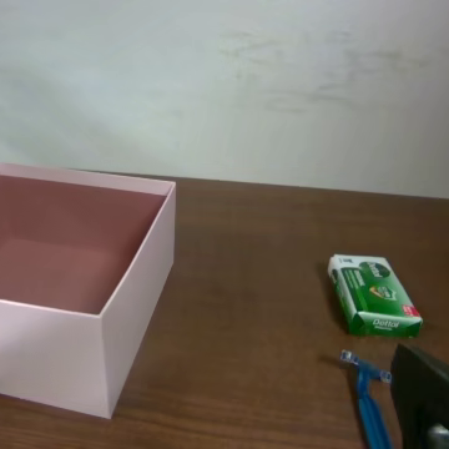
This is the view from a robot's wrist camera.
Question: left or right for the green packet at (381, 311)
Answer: right

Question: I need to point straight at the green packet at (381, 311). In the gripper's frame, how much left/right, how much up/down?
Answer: 16.9 centimeters right, then 13.4 centimeters down

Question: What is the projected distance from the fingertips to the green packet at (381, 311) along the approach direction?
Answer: approximately 20.3 centimeters

